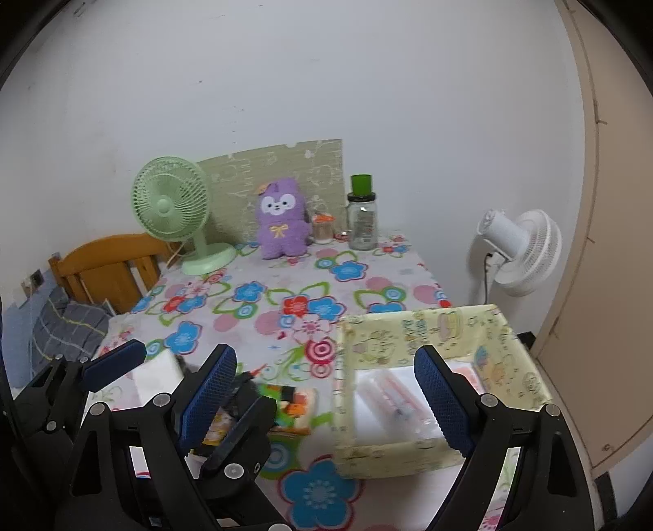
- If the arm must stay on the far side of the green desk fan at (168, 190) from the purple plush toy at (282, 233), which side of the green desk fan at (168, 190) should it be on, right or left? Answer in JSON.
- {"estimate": "left"}
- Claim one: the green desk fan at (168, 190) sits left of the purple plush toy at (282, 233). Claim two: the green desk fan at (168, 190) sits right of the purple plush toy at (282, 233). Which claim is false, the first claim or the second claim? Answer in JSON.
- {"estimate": "the second claim"}
